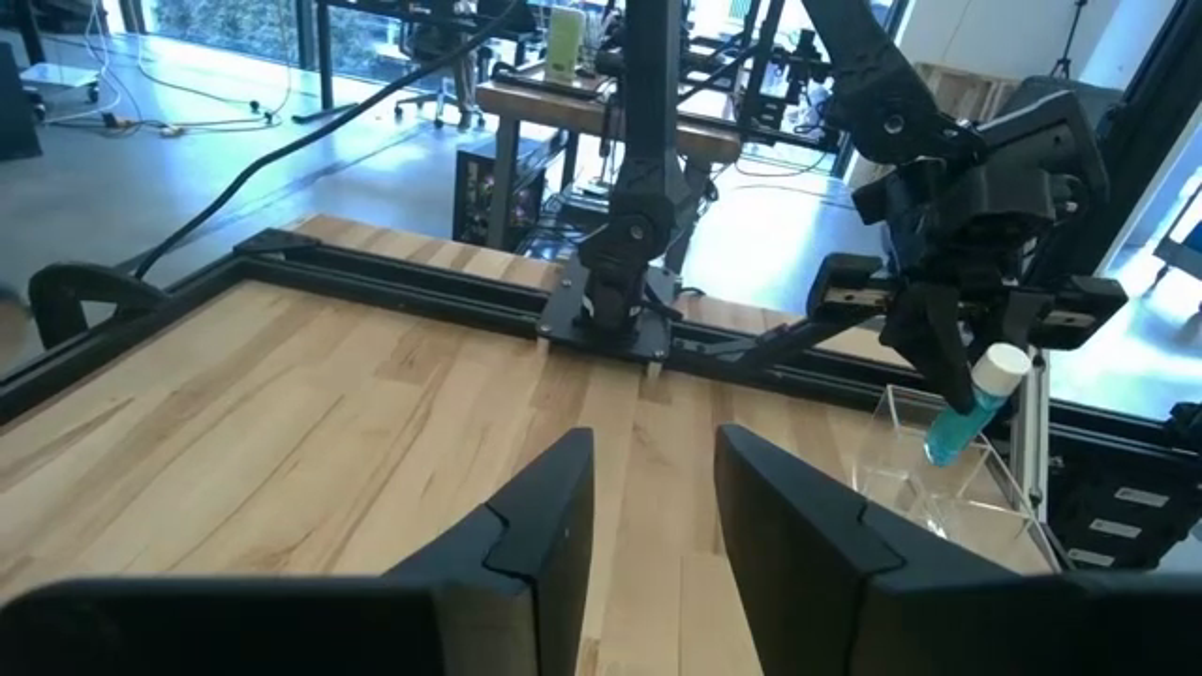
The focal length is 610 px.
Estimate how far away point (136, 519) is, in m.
0.349
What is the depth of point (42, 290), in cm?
48.2
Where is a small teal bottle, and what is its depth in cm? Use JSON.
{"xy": [1003, 365], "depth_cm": 34.0}
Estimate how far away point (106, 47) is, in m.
4.239
